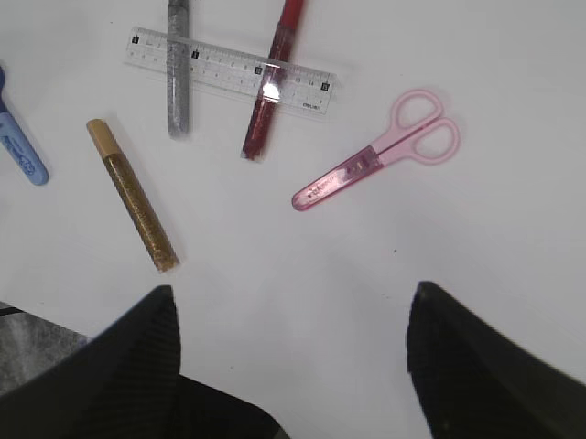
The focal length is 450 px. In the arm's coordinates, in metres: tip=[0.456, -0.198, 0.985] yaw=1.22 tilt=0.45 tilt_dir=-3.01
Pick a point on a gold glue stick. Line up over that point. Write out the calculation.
Gold glue stick: at (156, 240)
Spot straight below the gripper: (348, 229)
Offset right in the picture ~ -0.142 m
Offset up in the picture ~ -0.008 m
Picture right, in the arm's axes = (cos(yaw), sin(yaw)) = (cos(1.22), sin(1.22)) = (0.344, 0.939)
Picture up, in the arm's axes = (-sin(yaw), cos(yaw)) = (-0.939, 0.344)
Move = offset right * picture right + offset up * picture up = -0.142 * (0.344, 0.939) + (-0.008) * (-0.939, 0.344) = (-0.041, -0.136) m
Goal = tip + move = (0.456, -0.198) + (-0.041, -0.136) = (0.415, -0.334) m
Distance to move = sqrt((-0.041)**2 + (-0.136)**2) = 0.142 m
Already lined up (within 0.02 m)? 0.142 >= 0.02, so no
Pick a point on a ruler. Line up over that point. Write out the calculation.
Ruler: at (231, 70)
Spot straight below the gripper: (348, 229)
Offset right in the picture ~ -0.084 m
Offset up in the picture ~ 0.114 m
Picture right, in the arm's axes = (cos(yaw), sin(yaw)) = (cos(1.22), sin(1.22)) = (0.344, 0.939)
Picture up, in the arm's axes = (-sin(yaw), cos(yaw)) = (-0.939, 0.344)
Move = offset right * picture right + offset up * picture up = -0.084 * (0.344, 0.939) + 0.114 * (-0.939, 0.344) = (-0.136, -0.040) m
Goal = tip + move = (0.456, -0.198) + (-0.136, -0.040) = (0.320, -0.238) m
Distance to move = sqrt((-0.136)**2 + (-0.040)**2) = 0.142 m
Already lined up (within 0.02 m)? 0.142 >= 0.02, so no
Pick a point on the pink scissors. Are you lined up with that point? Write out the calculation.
Pink scissors: at (396, 145)
Spot straight below the gripper: (348, 229)
Offset right in the picture ~ 0.032 m
Offset up in the picture ~ 0.058 m
Picture right, in the arm's axes = (cos(yaw), sin(yaw)) = (cos(1.22), sin(1.22)) = (0.344, 0.939)
Picture up, in the arm's axes = (-sin(yaw), cos(yaw)) = (-0.939, 0.344)
Move = offset right * picture right + offset up * picture up = 0.032 * (0.344, 0.939) + 0.058 * (-0.939, 0.344) = (-0.043, 0.050) m
Goal = tip + move = (0.456, -0.198) + (-0.043, 0.050) = (0.413, -0.148) m
Distance to move = sqrt((-0.043)**2 + 0.050**2) = 0.066 m
Lined up (within 0.02 m)? 0.066 >= 0.02, so no
